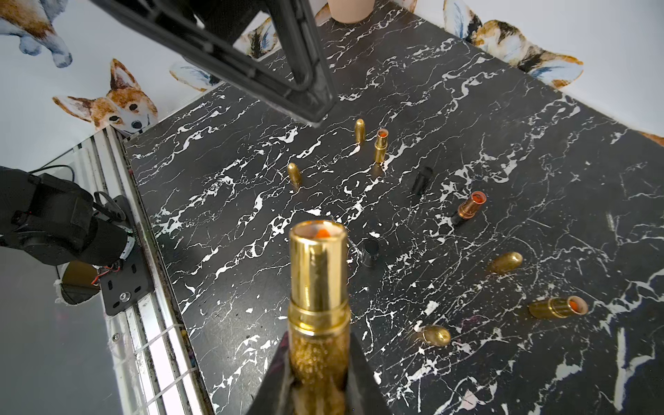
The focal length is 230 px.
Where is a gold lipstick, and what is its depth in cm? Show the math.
Location: (319, 310)
Opposite edges: (288, 317), (350, 317)
Span in pixels = 350 - 288 = 62 px
Physical span ~ 1.9 cm
Distance = focal length * physical span / span in pixels = 230 * 1.9 / 62 = 7.0 cm
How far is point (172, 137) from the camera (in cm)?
49.3
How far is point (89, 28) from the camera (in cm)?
42.9
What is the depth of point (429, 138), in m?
0.401
